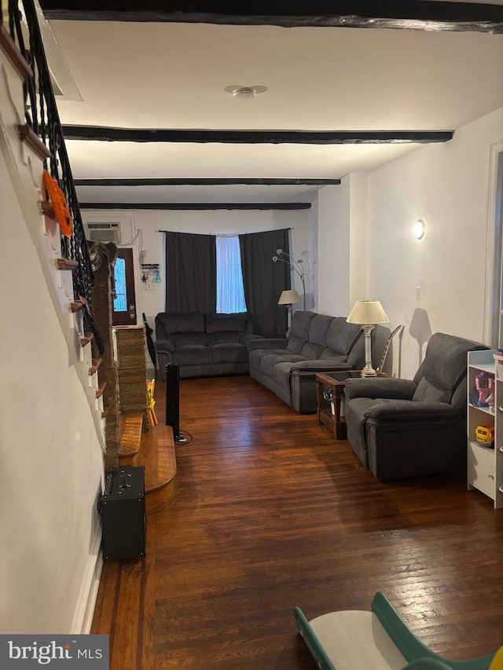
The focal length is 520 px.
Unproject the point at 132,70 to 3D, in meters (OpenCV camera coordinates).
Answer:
(-0.62, -1.38, 2.72)

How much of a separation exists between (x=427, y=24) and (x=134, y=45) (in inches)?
51.8

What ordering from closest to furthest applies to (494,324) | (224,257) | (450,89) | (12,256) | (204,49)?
(12,256)
(204,49)
(450,89)
(494,324)
(224,257)

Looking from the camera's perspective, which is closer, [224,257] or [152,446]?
[152,446]

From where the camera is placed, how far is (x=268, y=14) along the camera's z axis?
6.82ft

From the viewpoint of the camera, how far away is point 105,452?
3146 millimetres

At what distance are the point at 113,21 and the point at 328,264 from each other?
4931mm

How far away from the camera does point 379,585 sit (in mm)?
2432

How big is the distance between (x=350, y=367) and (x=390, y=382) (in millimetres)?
1121

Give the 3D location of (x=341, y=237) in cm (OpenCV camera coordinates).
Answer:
(108, -117, 624)

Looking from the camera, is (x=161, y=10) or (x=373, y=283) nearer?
(x=161, y=10)

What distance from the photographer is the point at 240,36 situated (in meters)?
2.36

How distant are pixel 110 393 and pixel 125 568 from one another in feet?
3.34

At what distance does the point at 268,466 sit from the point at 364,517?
98 centimetres

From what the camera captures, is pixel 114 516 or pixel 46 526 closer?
pixel 46 526

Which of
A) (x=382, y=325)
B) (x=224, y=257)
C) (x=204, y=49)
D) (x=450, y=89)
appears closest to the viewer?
(x=204, y=49)

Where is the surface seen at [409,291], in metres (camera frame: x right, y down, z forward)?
(1.51, -0.41, 4.97)

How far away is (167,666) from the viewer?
1.96 metres

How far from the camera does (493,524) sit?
2.96 meters

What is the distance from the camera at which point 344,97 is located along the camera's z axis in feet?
10.6

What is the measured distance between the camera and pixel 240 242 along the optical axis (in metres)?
8.09

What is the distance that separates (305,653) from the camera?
202cm

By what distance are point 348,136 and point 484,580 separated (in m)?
3.18
